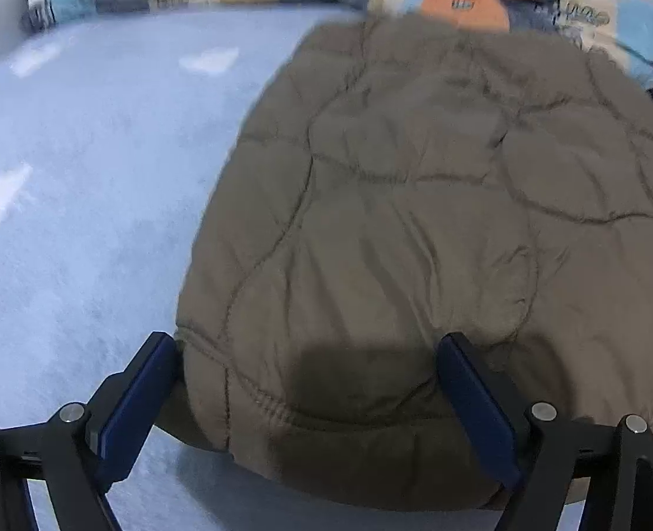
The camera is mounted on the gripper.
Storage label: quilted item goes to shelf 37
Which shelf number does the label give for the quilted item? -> Shelf 37
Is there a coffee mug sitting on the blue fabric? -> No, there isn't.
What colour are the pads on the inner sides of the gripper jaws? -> The pads are dark blue.
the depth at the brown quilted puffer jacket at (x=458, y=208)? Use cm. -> 13.7
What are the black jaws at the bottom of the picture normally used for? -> Gripping and picking up objects.
